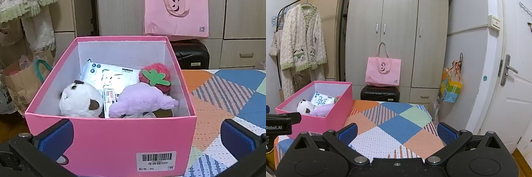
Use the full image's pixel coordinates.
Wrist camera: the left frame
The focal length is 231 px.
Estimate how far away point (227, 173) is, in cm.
6.6
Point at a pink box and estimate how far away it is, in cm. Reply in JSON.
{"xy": [111, 142], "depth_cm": 25.1}
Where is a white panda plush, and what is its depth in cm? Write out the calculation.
Position in the image: (80, 100)
Edges: (59, 98), (103, 99)
Size in pixels = √((103 - 59)² + (99 - 98)²) = 44 px
True size ≈ 7.2 cm
Distance from the camera = focal length · true size / size in pixels = 231 · 7.2 / 44 = 37.8 cm
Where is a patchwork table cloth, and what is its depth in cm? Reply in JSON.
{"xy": [265, 99], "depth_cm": 44.9}
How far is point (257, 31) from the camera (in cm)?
124.3
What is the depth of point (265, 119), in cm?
38.7
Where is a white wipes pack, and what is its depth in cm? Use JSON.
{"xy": [108, 76], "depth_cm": 43.6}
